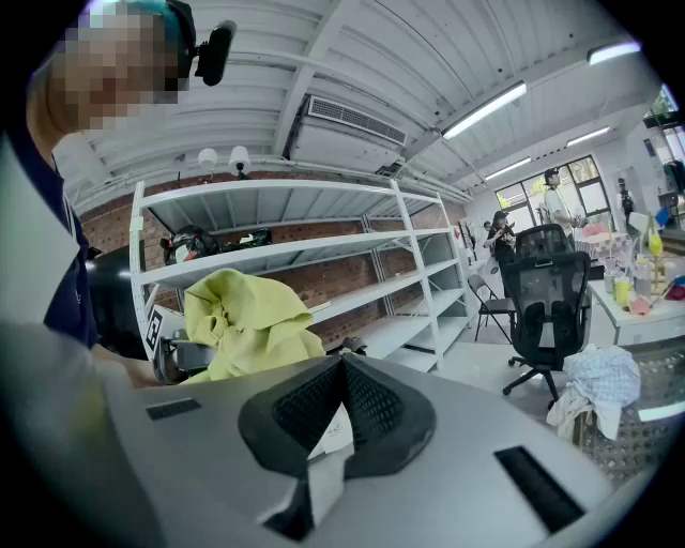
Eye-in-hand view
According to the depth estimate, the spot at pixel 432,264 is 2.13 m from the camera.
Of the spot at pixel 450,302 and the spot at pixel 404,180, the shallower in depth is the spot at pixel 450,302.
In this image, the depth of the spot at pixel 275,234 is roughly 1.44 m.
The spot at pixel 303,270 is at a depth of 1.53 m.
